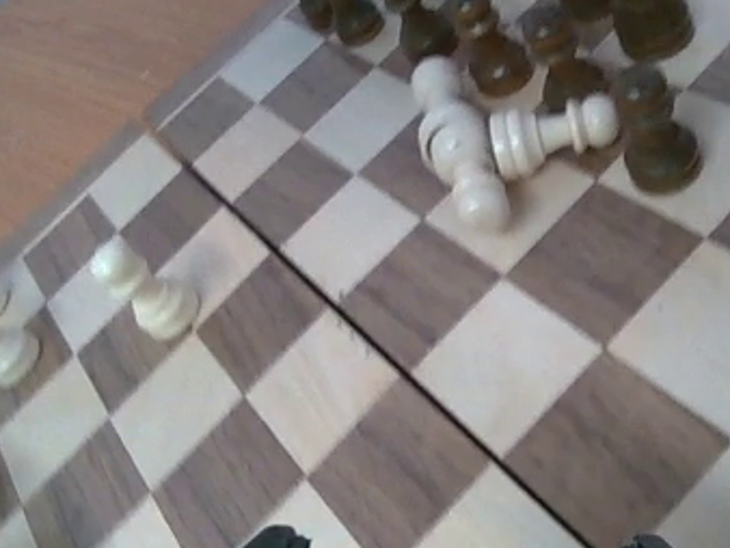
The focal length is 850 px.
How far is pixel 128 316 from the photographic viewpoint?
0.24 m

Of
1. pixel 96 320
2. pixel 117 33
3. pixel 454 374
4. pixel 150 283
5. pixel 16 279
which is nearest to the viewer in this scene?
pixel 454 374

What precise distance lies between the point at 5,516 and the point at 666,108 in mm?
183

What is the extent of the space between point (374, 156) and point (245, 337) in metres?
0.06

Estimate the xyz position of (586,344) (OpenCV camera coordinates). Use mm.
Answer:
(42, 13, 158)

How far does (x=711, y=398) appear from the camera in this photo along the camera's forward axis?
139 millimetres

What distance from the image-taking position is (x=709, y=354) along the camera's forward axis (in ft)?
0.47

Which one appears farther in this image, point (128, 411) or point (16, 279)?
point (16, 279)

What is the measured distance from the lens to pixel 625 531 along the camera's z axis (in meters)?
0.13

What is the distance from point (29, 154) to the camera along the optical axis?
393 millimetres

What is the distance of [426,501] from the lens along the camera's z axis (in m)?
0.16

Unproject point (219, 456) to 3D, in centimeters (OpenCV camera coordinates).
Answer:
(-3.2, 4.0, 19.1)

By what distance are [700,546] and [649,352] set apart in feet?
0.12

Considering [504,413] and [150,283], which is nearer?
[504,413]

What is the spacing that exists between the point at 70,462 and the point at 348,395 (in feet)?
0.26

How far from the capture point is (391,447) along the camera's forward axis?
0.17 metres

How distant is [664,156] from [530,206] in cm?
3.3

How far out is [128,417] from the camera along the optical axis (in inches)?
8.45

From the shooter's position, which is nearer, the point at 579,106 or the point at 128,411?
the point at 579,106

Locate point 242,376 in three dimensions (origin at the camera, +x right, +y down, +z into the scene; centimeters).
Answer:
(-2.8, 2.4, 20.1)

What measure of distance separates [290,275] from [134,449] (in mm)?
55

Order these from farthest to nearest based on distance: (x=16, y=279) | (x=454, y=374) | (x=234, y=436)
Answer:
(x=16, y=279), (x=234, y=436), (x=454, y=374)

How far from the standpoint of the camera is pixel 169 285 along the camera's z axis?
220 mm
